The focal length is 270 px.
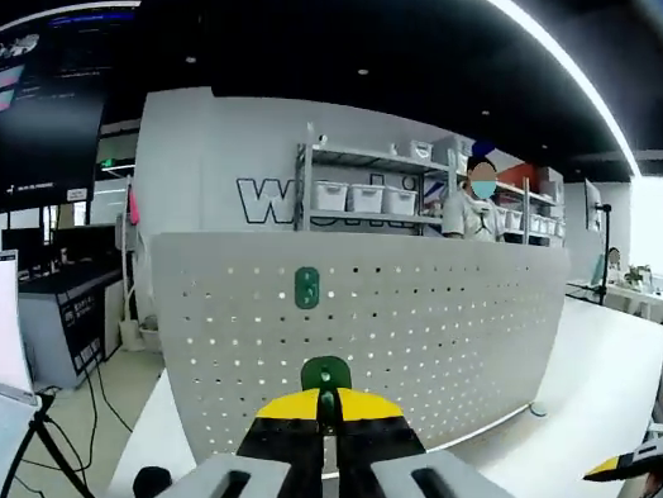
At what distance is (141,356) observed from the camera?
184.1 centimetres

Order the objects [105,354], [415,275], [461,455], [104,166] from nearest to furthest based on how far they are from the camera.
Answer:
[415,275]
[461,455]
[105,354]
[104,166]

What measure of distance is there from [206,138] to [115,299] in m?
1.819

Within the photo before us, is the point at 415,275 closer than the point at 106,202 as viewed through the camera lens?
Yes

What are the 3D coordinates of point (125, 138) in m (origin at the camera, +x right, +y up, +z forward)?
(-2.598, 1.460, 2.459)

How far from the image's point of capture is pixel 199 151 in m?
2.339

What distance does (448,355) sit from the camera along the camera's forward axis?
33.0cm

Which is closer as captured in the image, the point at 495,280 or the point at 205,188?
the point at 495,280

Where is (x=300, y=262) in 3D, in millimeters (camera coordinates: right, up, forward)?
(-31, -14, 270)

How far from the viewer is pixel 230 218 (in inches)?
100.66

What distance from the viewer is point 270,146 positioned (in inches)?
103.23

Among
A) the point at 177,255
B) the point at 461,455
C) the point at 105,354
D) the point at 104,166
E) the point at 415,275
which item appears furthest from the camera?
the point at 104,166

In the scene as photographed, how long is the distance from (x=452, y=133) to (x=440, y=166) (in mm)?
1174

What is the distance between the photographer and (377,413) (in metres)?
0.078

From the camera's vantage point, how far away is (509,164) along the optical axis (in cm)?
339.5

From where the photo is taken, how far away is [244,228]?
260.9 centimetres

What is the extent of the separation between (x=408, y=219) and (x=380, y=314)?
231.1 cm

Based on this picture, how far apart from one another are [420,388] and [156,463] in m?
0.451

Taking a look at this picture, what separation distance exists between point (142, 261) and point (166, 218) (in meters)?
0.489

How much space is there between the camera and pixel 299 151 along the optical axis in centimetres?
267.9

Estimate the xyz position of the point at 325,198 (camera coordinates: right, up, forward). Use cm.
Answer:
(-4.7, 42.3, 221.3)

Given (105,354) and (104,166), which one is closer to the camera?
(105,354)

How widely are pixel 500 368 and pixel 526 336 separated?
3.23 inches
